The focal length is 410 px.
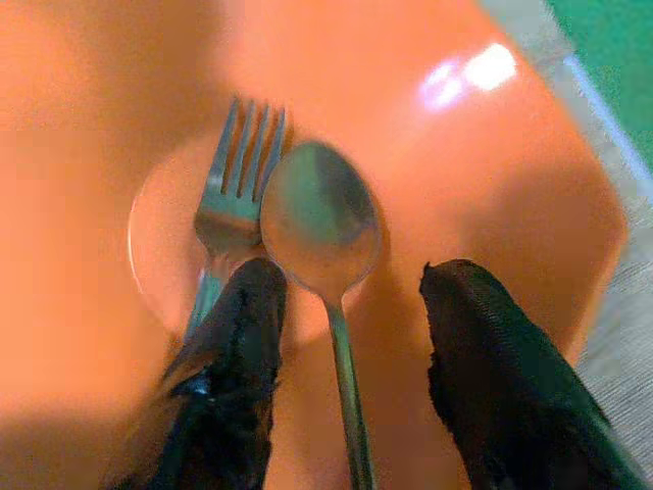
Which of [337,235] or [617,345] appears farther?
[617,345]

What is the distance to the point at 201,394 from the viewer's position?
6.0cm

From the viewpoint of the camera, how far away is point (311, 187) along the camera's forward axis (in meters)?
0.139

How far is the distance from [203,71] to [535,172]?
0.119 metres

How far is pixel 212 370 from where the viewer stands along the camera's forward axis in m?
0.063

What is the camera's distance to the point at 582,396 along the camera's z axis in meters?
0.062

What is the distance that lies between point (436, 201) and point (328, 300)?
56 mm

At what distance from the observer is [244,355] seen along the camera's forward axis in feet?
0.224

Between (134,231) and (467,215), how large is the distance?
0.113 meters

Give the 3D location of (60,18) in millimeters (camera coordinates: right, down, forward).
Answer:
(-74, -62, 115)

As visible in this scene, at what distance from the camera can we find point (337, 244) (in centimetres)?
13.3

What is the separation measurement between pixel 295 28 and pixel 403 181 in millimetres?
65

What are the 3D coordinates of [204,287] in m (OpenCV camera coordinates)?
(-0.039, 0.015, 0.131)

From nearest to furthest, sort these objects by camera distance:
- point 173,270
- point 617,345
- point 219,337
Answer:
point 219,337 < point 173,270 < point 617,345

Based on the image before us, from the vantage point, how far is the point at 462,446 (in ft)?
0.243

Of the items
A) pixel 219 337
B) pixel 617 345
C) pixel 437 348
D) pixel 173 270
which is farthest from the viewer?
pixel 617 345

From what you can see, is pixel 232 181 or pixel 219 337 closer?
pixel 219 337

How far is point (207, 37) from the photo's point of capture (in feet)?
0.451

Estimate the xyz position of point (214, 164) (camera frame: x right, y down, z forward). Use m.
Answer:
(-0.038, -0.026, 0.142)

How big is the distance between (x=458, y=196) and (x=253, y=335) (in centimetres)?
10.1

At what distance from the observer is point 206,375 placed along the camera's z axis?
0.062 m

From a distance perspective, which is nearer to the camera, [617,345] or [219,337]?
[219,337]

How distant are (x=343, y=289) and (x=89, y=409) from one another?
0.074 m
